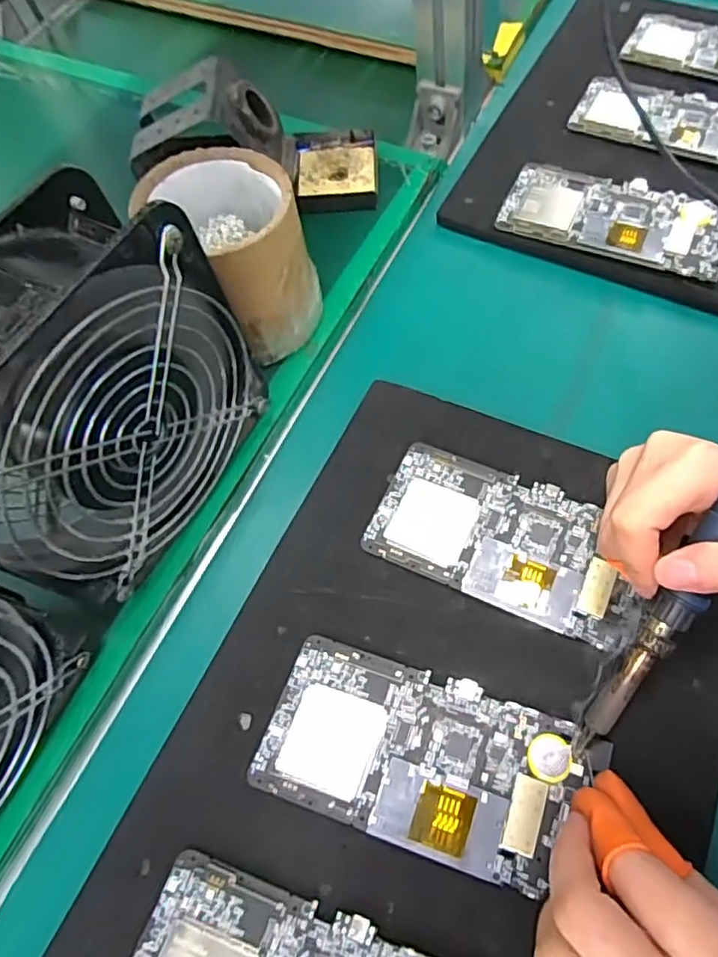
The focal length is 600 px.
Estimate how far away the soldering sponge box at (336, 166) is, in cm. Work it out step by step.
Edge pixels: (294, 170), (378, 170)
Physical size ≈ 6.3 cm
Size in pixels = 378 − 294 = 84 px
Depth = focal length × physical size / size in pixels = 600 × 6.3 / 84 = 45.0 cm
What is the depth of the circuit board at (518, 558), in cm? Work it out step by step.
Edge pixels: (382, 495), (642, 606)
Physical size ≈ 15.2 cm
Size in pixels = √((642 − 382)² + (606 − 495)²) = 283 px
Depth = focal length × physical size / size in pixels = 600 × 15.2 / 283 = 32.2 cm
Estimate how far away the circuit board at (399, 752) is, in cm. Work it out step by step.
Edge pixels: (276, 703), (561, 821)
Physical size ≈ 14.2 cm
Size in pixels = √((561 − 276)² + (821 − 703)²) = 308 px
Depth = focal length × physical size / size in pixels = 600 × 14.2 / 308 = 27.7 cm
